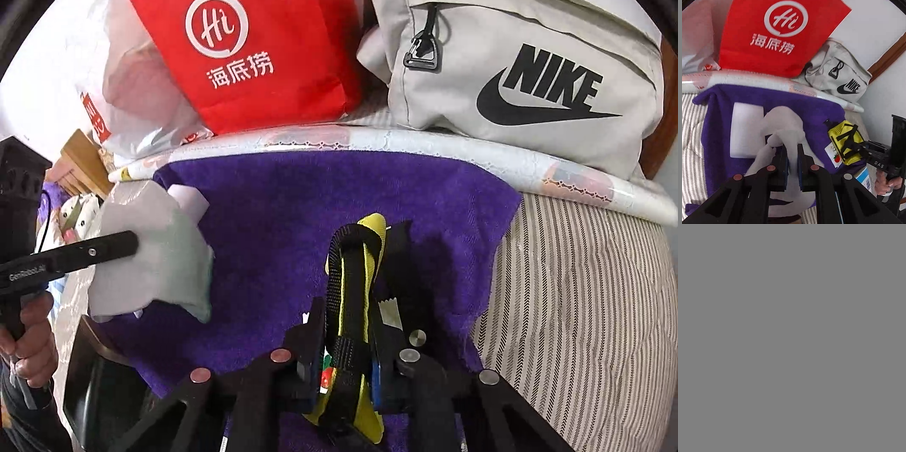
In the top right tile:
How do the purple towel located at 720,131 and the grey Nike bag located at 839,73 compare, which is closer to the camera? the purple towel
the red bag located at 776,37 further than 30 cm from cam no
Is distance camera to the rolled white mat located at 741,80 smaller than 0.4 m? yes
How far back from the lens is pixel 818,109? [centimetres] 27.5 cm
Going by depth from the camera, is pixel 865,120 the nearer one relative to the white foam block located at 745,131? no
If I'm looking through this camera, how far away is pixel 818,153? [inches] 8.5 in
